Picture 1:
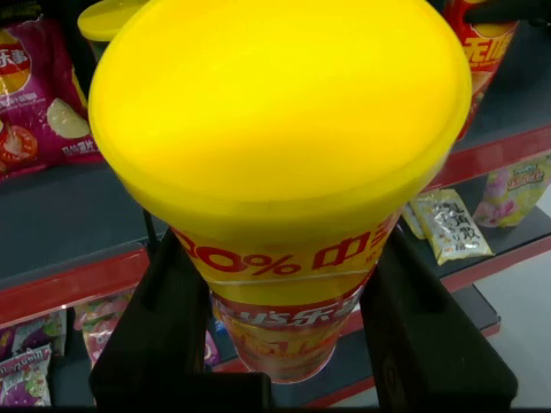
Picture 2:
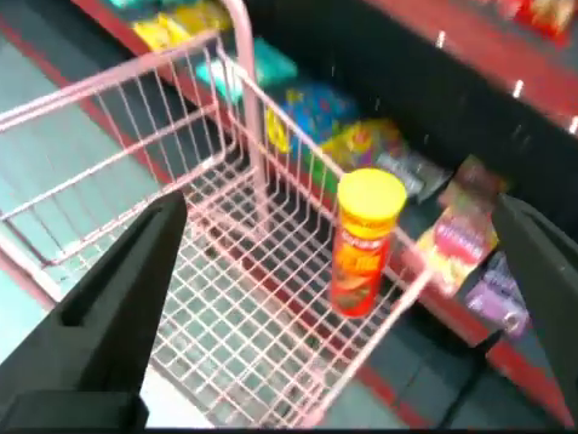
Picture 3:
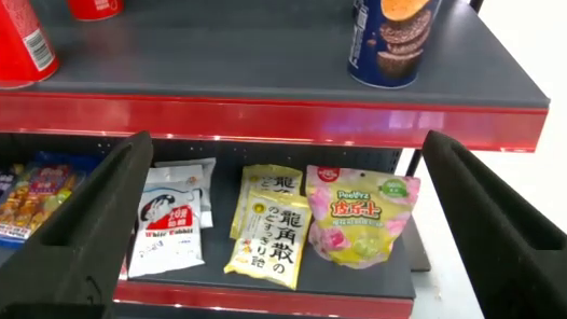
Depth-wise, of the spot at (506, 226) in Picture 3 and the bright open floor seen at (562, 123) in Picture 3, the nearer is the spot at (506, 226) in Picture 3.
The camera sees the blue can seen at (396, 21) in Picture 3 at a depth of 29 cm.
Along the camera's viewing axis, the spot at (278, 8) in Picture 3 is 48 cm out.
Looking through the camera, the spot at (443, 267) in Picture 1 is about 85 cm away.
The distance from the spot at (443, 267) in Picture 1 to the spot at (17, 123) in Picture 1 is 83 cm.
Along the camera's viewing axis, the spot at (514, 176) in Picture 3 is 161 cm out.
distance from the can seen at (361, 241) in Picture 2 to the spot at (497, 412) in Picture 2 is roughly 86 cm
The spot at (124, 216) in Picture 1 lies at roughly 41 cm from the camera.
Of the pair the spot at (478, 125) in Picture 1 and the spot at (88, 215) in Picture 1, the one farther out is the spot at (478, 125) in Picture 1.
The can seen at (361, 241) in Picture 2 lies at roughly 42 cm from the camera.
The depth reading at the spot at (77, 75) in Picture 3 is 34 cm.
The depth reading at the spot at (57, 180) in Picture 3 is 75 cm.
